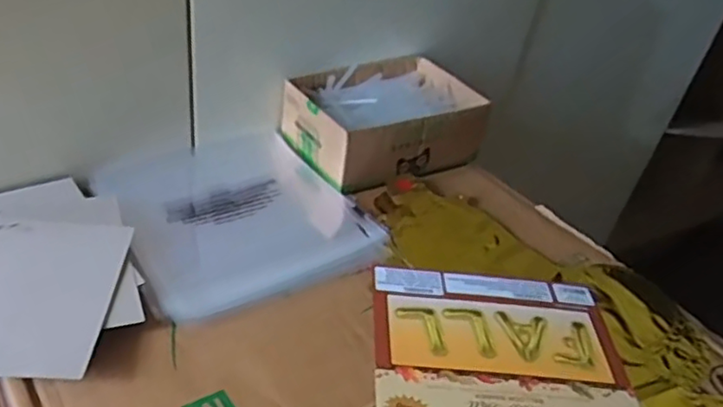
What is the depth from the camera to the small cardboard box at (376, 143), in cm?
68.0
